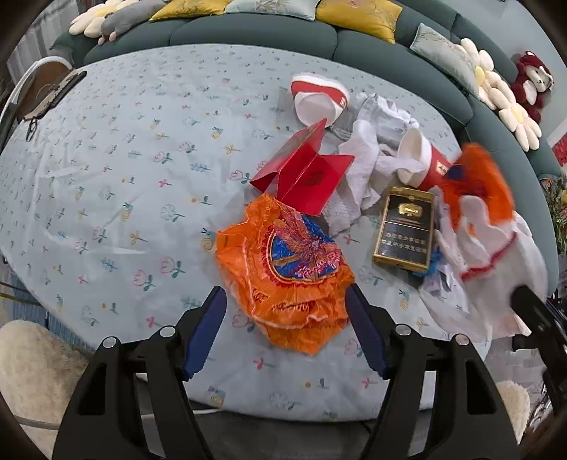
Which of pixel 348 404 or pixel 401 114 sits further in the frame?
pixel 401 114

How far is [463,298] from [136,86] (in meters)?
0.605

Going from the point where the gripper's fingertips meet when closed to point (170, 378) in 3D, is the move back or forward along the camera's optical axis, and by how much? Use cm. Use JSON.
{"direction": "back", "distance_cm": 8.1}

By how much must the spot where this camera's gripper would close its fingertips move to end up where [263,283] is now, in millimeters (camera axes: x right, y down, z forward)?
(-14, 3, 16)

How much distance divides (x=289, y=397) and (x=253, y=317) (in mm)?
80

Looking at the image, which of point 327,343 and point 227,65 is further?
point 227,65

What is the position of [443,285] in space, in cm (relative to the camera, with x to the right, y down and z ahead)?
(17.2, 6.0, 18.4)

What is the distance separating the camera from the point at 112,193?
0.602 ft

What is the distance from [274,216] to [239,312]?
0.267 feet

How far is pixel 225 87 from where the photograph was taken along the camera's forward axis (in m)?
0.274

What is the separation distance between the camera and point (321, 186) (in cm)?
19.6

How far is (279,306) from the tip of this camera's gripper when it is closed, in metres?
0.020

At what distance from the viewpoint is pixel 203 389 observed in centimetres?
13.1

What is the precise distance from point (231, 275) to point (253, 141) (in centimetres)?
15.6

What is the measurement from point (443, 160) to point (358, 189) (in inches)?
5.60

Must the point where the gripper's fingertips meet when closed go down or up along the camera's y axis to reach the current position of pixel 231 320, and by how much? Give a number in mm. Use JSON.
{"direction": "down", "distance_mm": 37}

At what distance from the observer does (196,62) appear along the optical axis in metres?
0.307

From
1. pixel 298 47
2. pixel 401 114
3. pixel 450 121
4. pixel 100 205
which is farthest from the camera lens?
pixel 450 121

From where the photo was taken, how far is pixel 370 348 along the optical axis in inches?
2.96

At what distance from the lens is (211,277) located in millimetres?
170

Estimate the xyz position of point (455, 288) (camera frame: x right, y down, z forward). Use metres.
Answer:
(0.206, 0.071, 0.196)

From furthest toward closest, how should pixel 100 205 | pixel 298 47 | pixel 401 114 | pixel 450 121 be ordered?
pixel 450 121 → pixel 298 47 → pixel 401 114 → pixel 100 205

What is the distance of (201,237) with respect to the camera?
7.14 inches

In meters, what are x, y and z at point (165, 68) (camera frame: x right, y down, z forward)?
(-0.235, -0.320, 0.294)

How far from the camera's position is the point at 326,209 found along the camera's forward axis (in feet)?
0.635

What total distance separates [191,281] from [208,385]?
0.290 feet

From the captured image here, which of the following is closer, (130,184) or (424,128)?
(130,184)
